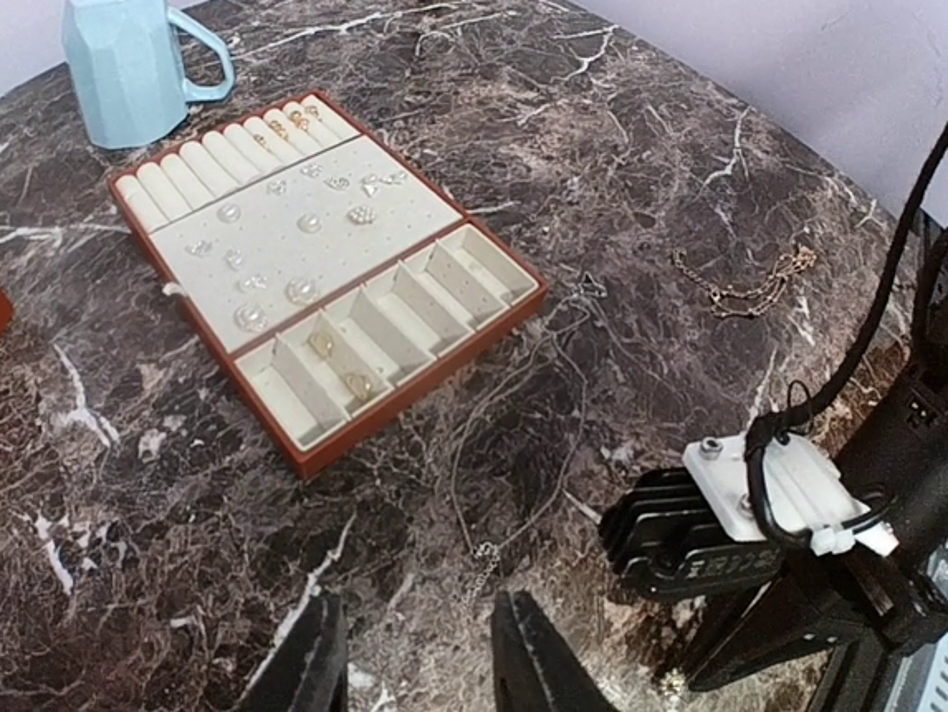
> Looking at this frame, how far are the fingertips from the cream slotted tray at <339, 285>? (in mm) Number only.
197
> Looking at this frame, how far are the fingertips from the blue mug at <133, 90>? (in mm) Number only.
350
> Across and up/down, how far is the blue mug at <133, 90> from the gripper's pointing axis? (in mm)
left: 181, up: 92
